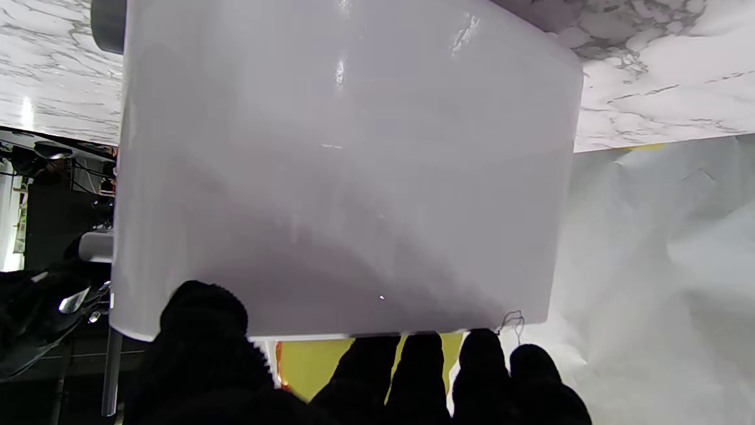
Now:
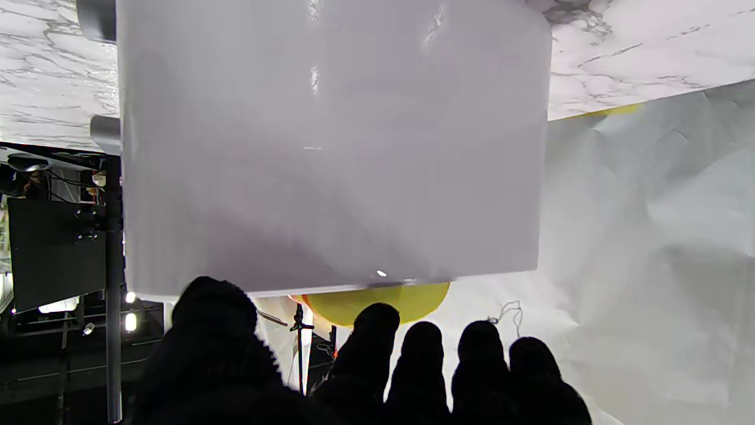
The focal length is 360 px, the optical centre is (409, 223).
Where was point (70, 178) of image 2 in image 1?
[92, 168]
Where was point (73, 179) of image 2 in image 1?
[96, 169]
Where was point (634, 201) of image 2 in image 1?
[653, 240]
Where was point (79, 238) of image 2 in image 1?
[93, 228]
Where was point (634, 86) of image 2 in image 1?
[664, 126]
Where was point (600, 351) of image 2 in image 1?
[608, 394]
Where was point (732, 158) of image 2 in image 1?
out of view
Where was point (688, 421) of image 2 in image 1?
out of view
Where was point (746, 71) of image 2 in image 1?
out of view
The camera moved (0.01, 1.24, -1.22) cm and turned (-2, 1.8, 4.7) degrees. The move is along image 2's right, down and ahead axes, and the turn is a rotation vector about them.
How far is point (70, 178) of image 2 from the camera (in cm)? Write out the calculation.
In image 1: (92, 168)
Lens distortion: small
Without the rotation = (92, 168) rotated by (2, -1.8, -4.7) degrees = (66, 181)
Shift in x = 66 - 70 = -4 px, too small to triangulate
Depth by eye ~ 135.9 cm
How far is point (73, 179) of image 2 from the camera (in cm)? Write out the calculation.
In image 1: (96, 169)
Lens distortion: small
Without the rotation = (96, 169) rotated by (2, -1.8, -4.7) degrees = (70, 182)
Shift in x = 70 - 73 = -3 px, too small to triangulate
Depth by eye ~ 137.0 cm
